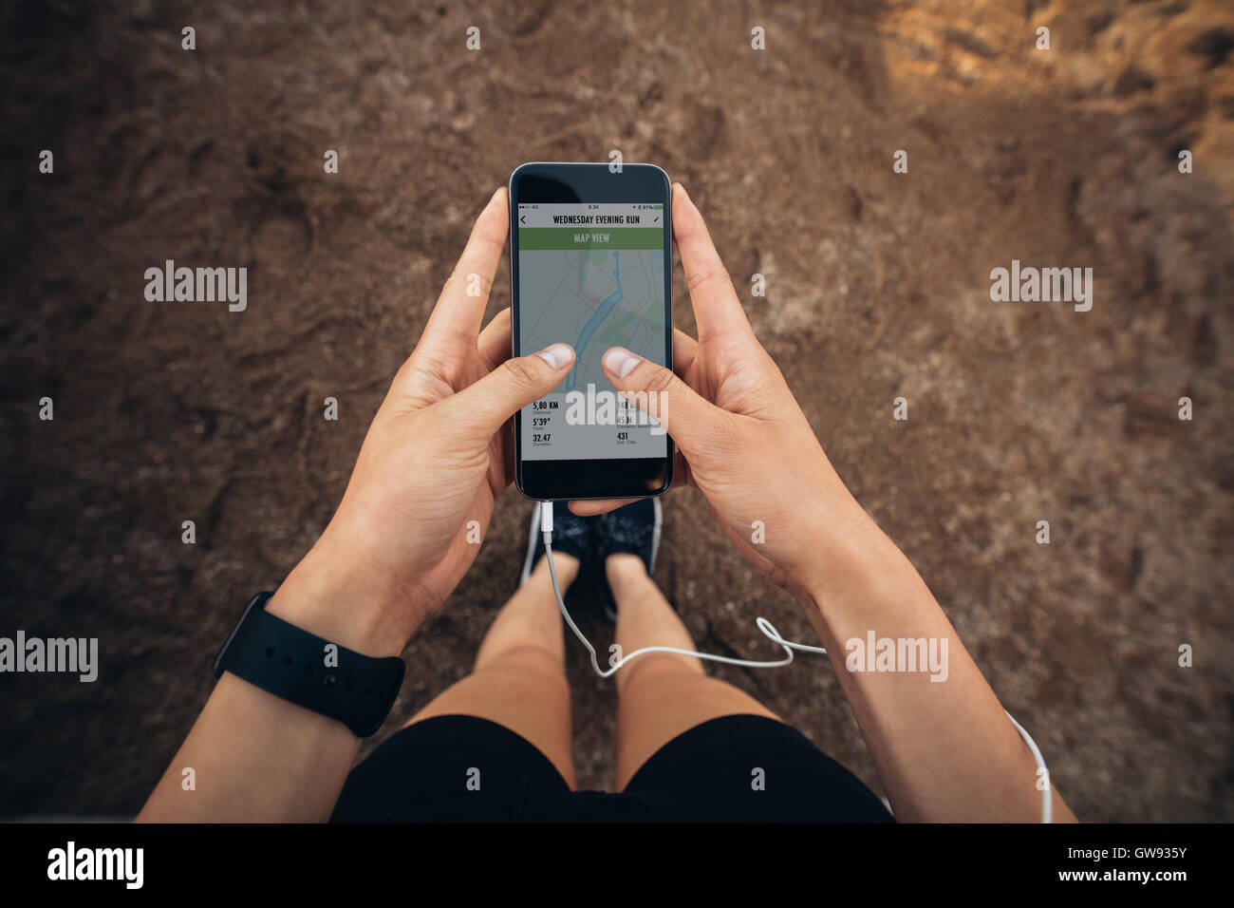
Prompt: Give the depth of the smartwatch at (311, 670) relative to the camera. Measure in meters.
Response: It's roughly 0.229 m from the lens.

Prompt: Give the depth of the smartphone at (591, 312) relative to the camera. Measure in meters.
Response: It's roughly 0.281 m from the lens.

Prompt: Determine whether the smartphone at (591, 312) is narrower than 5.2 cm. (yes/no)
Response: No.

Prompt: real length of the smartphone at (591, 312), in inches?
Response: Probably 5.6 in.

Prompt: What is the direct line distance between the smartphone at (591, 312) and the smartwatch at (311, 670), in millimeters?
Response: ~176 mm

